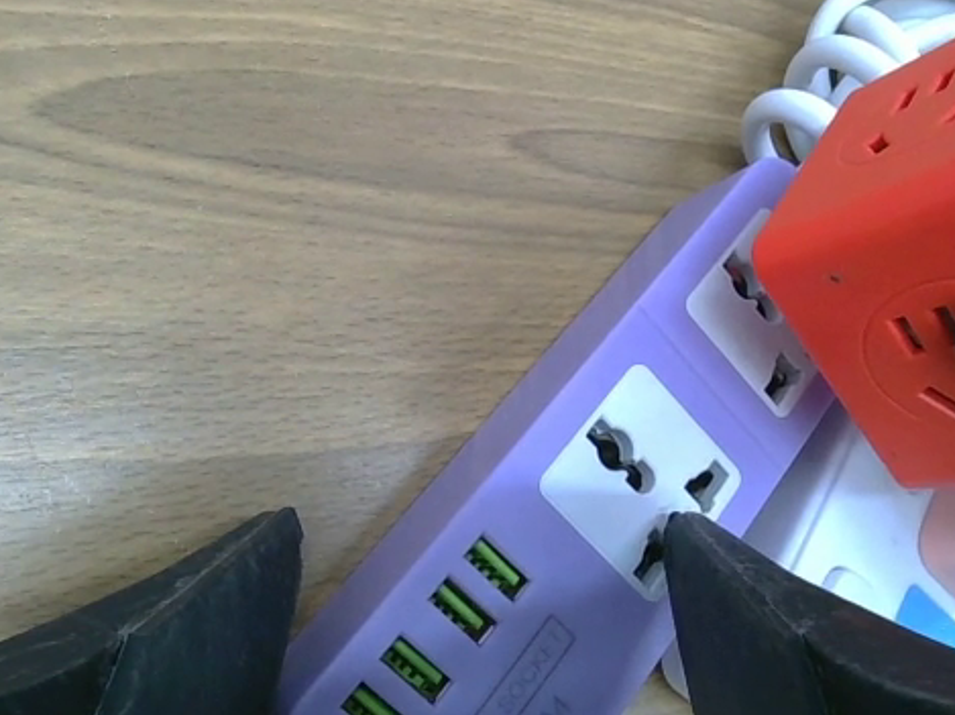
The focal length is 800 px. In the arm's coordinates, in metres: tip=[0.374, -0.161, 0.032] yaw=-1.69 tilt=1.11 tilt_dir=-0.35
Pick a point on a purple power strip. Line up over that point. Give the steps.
Purple power strip: at (530, 616)
Spot straight below the gripper: (483, 527)
Gap right in the picture ≈ 0.004 m
Gap up in the picture ≈ -0.016 m
Picture right, in the arm's axes = (cos(yaw), sin(yaw)) = (cos(-1.69), sin(-1.69)) = (-0.119, -0.993)
Picture up, in the arm's axes = (-sin(yaw), cos(yaw)) = (0.993, -0.119)
Move = gap right × picture right + gap up × picture up = 0.004 × (-0.119, -0.993) + (-0.016) × (0.993, -0.119) = (-0.016, -0.002) m
Goal = tip + move = (0.374, -0.161) + (-0.016, -0.002) = (0.358, -0.163) m
Length of the move = √((-0.016)² + (-0.002)²) = 0.016 m
Lined up already (within 0.02 m)? 0.016 < 0.02, so yes
